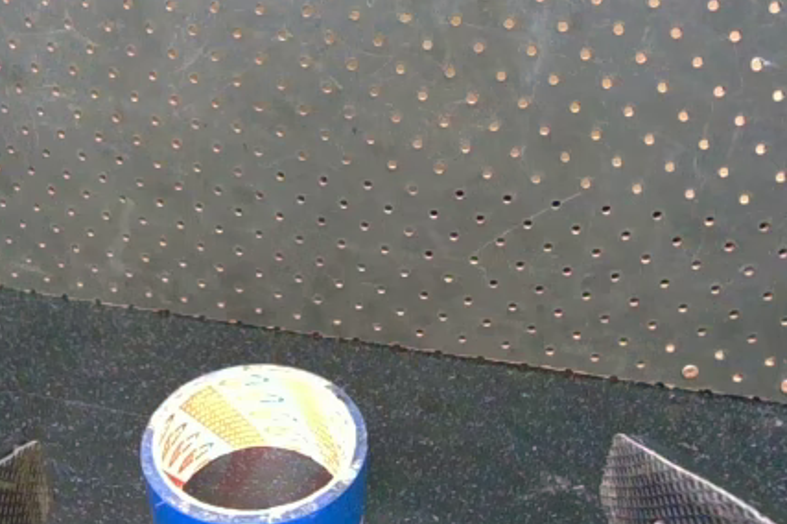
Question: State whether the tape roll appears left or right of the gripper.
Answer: left

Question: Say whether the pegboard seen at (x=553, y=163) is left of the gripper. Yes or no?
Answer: No.

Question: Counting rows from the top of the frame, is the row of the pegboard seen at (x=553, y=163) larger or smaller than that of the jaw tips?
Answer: Smaller.

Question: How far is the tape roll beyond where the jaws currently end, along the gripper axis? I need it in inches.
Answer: 5.9

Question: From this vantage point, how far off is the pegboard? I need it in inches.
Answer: 12.4

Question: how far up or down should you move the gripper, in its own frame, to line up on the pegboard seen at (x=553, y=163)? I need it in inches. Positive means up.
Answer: -1.2

